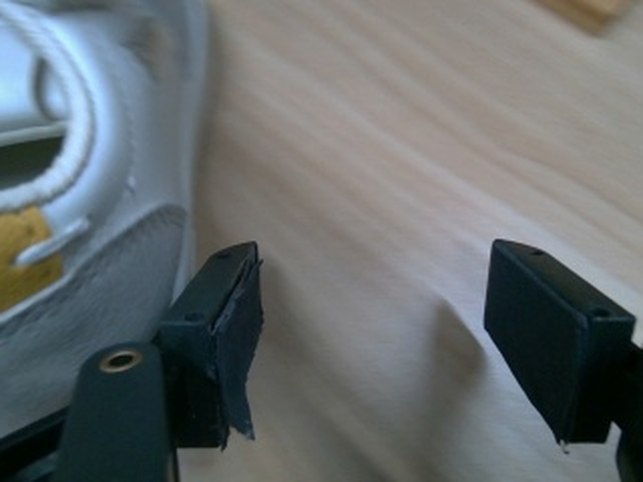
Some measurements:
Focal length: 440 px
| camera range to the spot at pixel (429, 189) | 131 mm |
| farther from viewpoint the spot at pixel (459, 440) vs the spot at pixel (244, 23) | the spot at pixel (244, 23) |
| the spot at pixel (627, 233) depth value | 127 mm |
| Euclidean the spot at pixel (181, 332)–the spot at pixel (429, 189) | 88 mm |
